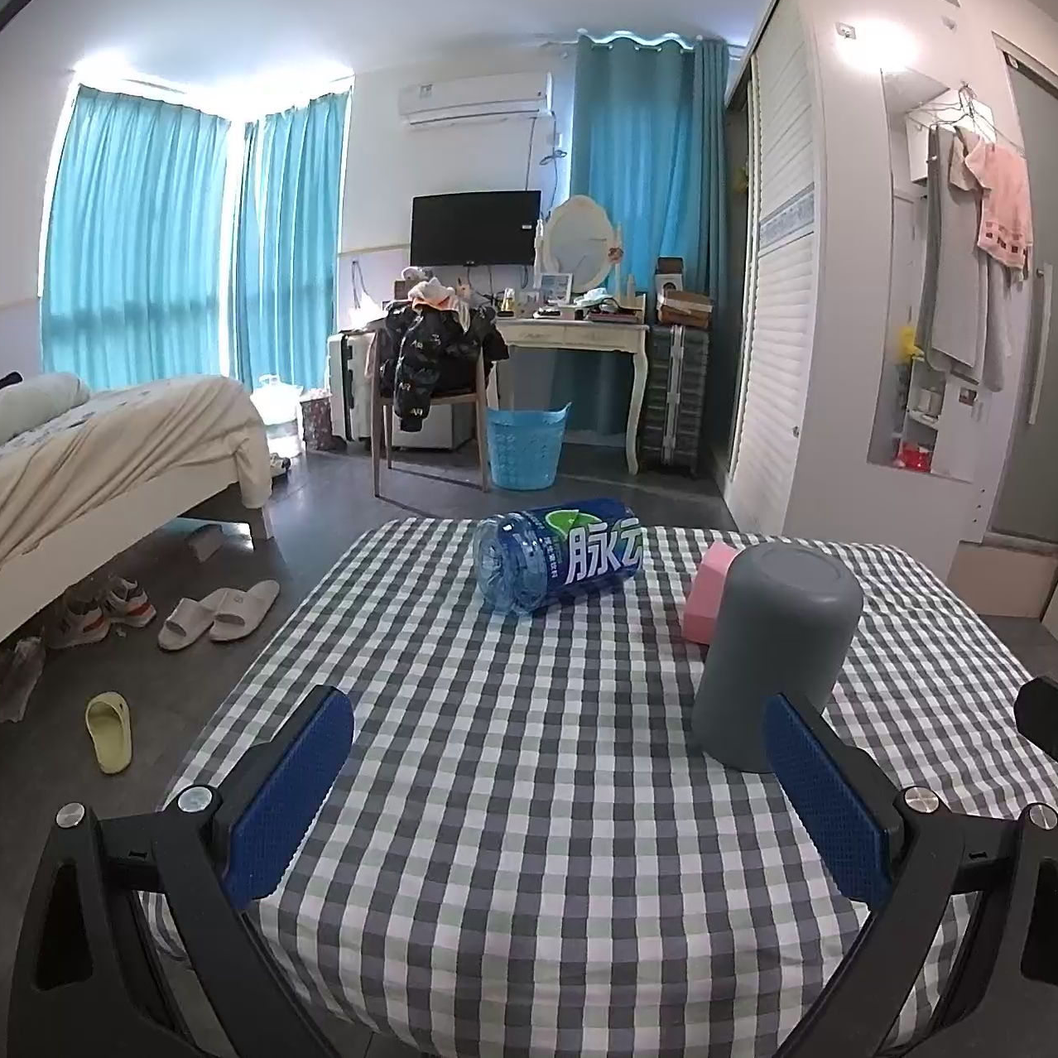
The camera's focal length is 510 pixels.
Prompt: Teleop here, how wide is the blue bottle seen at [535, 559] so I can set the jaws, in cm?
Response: About 6.2 cm.

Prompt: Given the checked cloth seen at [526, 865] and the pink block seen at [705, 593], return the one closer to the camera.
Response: The checked cloth.

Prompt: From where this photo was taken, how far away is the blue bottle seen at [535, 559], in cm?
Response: About 32.9 cm.

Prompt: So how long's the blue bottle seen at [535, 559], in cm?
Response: About 12.2 cm.

